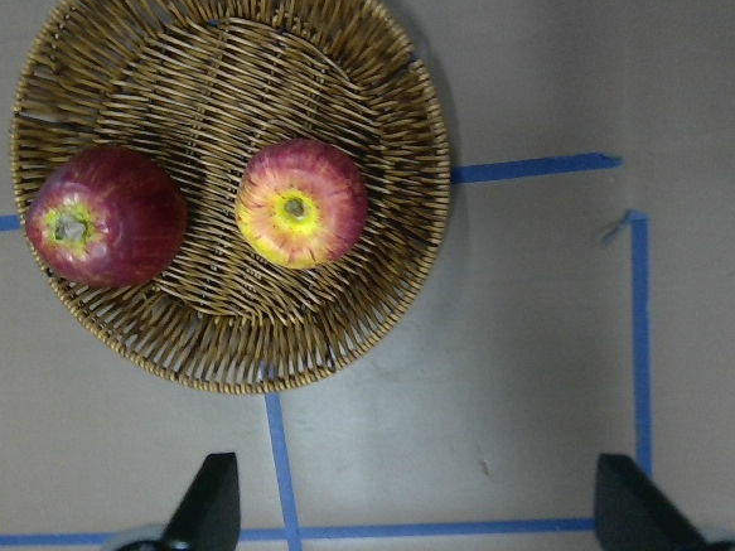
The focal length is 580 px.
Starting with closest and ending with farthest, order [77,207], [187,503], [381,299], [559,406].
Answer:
1. [187,503]
2. [77,207]
3. [381,299]
4. [559,406]

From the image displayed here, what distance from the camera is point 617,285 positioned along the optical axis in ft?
1.168

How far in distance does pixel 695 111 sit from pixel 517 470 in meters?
0.245

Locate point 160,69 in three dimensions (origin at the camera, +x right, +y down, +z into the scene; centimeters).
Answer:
(-12.1, -12.0, 33.9)

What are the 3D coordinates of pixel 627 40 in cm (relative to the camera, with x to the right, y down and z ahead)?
(14.4, -13.0, 32.5)

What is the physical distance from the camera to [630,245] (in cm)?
35.0

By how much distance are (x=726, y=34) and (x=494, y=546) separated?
347 mm

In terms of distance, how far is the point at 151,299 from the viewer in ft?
1.200

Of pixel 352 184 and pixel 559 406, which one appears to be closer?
pixel 352 184

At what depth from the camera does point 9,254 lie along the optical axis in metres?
0.378

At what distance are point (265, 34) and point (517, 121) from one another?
15.3cm

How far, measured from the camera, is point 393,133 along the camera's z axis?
332 mm

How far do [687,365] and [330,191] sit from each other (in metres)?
0.250

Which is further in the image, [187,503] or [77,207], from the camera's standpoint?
[77,207]

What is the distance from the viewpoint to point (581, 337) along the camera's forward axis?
1.197ft

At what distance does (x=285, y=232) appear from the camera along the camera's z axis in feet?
0.967

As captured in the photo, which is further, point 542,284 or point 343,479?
point 343,479

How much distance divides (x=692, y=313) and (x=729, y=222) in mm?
57

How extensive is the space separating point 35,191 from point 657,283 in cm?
37.1

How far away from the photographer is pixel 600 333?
364 millimetres

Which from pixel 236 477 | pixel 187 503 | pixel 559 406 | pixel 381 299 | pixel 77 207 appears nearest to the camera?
pixel 187 503

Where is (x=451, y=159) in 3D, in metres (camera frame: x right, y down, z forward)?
(0.050, -0.069, 0.346)

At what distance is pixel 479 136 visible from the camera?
0.342m
